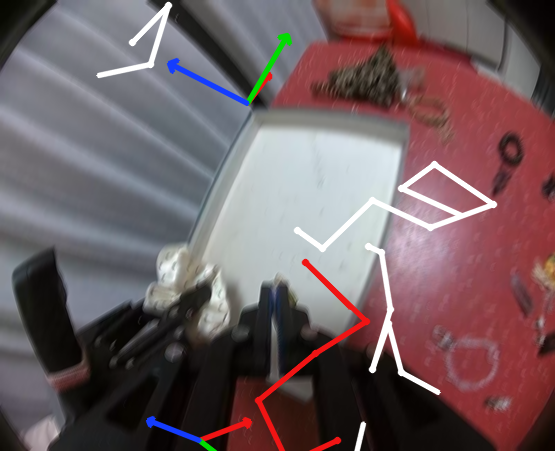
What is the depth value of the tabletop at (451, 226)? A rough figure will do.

About 16 centimeters.

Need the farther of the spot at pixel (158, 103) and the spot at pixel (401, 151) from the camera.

The spot at pixel (158, 103).

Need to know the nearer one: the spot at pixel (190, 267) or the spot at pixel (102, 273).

The spot at pixel (190, 267).

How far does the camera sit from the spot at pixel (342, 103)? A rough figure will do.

About 24 centimeters.

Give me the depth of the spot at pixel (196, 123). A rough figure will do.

About 37 centimeters.

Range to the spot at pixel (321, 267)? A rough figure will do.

About 21 centimeters.

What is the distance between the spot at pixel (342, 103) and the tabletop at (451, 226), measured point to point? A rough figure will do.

About 21 centimeters.

